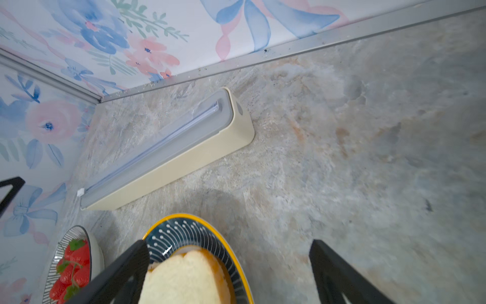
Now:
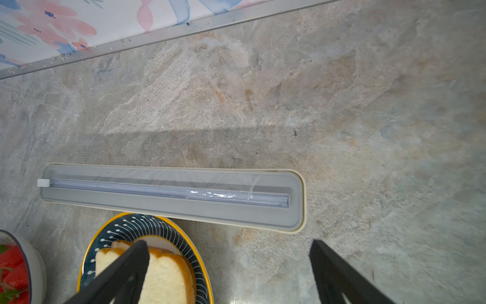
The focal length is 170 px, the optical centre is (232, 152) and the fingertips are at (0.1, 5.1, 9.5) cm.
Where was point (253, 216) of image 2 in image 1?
out of view
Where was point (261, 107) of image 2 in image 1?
[362, 156]
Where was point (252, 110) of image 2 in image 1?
[347, 157]
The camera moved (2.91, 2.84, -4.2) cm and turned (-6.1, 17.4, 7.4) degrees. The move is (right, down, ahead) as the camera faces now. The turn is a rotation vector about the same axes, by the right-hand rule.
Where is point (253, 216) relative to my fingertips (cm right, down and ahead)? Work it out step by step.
Match in image 1: out of view, so can't triangulate
Depth ≈ 16.3 cm
Right of the camera ≈ 2.0 cm
Down from the camera ≈ 5.8 cm
Offset = (right, down, depth) - fingertips = (2.0, 5.8, 16.3) - (0.1, 5.1, 9.5) = (1.9, 0.7, 6.8) cm
Between the fingers? no
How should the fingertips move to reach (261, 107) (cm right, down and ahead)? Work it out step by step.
Match in image 1: (362, 156)
Lens distortion: small
Corrected for the turn = (362, 156) rotated by (6.1, -17.4, -7.4) degrees = (293, 127)
Shift in x = 293 - 261 = 32 px
Pixels from centre = 293 - 232 = 61 px
Depth = (focal length · move right - pixels from centre · move ahead) / shift = (170 · 2.91 - 61 · (-4.2)) / 32 = (494.7 - (-256.2)) / 32 = 750.9 / 32 = 23.5 cm
Right of the camera ≈ 4.0 cm
Down from the camera ≈ -5.7 cm
Offset = (right, down, depth) - fingertips = (4.0, -5.7, 23.5) - (0.1, 5.1, 9.5) = (3.9, -10.8, 14.0) cm
Between the fingers? no
